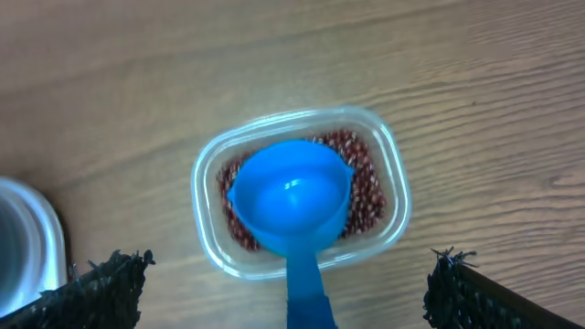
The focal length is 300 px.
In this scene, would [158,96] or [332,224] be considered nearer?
[332,224]

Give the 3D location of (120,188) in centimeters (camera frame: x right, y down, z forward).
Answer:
(-17.2, 2.6, 29.8)

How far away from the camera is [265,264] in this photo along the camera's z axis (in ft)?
0.72

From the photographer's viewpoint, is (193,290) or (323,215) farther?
(193,290)

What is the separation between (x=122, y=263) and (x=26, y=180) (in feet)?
1.03

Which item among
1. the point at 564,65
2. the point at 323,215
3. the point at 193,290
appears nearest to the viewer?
the point at 323,215

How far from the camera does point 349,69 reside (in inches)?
12.24

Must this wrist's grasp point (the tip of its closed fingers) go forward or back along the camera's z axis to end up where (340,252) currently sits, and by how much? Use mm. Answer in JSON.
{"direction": "forward", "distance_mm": 125}

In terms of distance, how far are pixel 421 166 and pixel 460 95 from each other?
0.283ft

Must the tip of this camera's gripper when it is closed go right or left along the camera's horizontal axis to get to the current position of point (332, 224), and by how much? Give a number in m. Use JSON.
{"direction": "right", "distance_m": 0.030}

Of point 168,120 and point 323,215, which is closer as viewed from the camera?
point 323,215

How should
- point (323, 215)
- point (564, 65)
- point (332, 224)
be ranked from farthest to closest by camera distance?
point (564, 65)
point (323, 215)
point (332, 224)

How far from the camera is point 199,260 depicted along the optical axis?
0.938 feet

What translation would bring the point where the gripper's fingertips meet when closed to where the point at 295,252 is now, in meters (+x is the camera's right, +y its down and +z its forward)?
(0.004, 0.024, 0.098)

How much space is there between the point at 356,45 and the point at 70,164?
1.060ft

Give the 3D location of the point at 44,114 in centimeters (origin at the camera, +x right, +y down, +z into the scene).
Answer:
(-26.1, -5.1, 31.3)

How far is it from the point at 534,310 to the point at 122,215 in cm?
31.9

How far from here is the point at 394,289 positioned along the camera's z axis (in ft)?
0.91

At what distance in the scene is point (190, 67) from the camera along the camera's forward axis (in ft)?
1.04

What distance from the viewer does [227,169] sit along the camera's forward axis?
0.26m

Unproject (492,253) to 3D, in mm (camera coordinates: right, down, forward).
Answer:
(192, 86, 279)

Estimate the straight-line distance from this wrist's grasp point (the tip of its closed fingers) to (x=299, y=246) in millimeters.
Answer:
104

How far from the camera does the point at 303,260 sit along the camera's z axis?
183 millimetres

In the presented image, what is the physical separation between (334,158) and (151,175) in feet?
0.62

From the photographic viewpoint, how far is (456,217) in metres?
0.28

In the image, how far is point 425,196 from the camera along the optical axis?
28.9 centimetres

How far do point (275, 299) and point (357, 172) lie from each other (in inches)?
5.61
